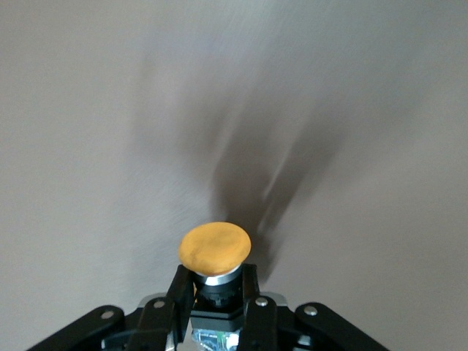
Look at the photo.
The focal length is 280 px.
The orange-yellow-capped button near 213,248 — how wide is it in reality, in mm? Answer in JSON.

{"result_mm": 37}

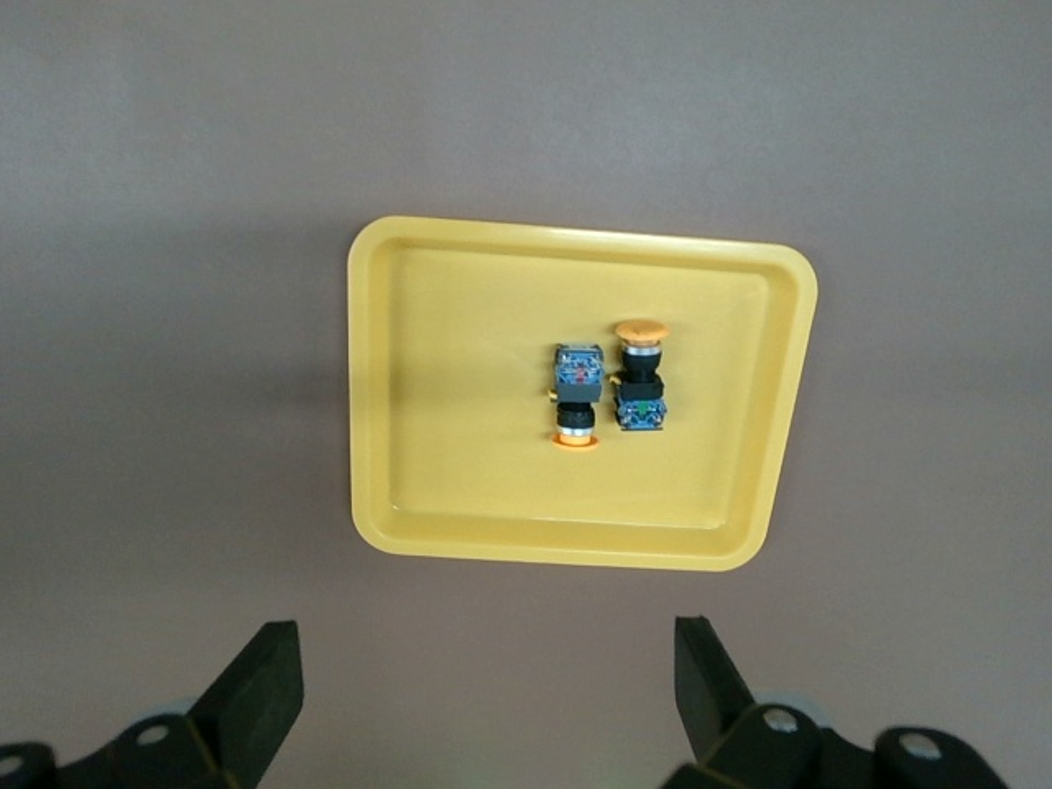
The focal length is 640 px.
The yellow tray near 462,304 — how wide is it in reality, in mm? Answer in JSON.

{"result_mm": 334}

